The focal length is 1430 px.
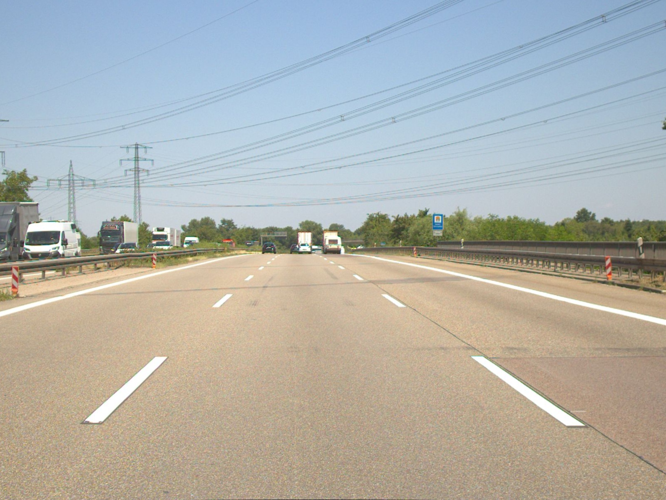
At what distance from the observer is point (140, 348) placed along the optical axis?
18749 millimetres

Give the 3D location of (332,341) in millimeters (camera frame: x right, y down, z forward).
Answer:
(-11, 1270, 20027)

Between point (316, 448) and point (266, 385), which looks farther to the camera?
point (266, 385)

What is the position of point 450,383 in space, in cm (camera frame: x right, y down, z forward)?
(120, 136, 1463)

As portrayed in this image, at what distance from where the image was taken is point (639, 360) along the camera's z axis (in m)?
17.1

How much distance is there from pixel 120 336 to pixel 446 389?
7.69 meters

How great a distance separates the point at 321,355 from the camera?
18.0 meters

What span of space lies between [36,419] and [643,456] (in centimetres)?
488

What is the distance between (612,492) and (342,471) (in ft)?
5.71

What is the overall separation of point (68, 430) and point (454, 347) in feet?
28.9

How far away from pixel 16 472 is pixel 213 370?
6861 millimetres

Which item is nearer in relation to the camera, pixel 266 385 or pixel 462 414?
pixel 462 414

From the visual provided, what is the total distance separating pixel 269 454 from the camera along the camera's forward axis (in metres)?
9.91

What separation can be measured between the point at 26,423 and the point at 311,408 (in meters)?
2.53

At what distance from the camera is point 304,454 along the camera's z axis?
1003cm

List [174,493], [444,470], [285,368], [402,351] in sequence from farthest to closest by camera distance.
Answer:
[402,351] → [285,368] → [444,470] → [174,493]

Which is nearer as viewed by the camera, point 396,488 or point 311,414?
point 396,488

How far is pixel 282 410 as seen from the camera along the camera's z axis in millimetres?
12358

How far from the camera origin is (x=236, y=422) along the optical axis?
38.1 feet

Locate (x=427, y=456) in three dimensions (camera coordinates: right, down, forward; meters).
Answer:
(0.67, 1.44, 10.06)

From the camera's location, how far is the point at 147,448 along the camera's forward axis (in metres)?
10.2

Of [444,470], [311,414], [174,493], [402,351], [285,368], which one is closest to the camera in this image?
[174,493]

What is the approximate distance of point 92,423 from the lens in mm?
11408
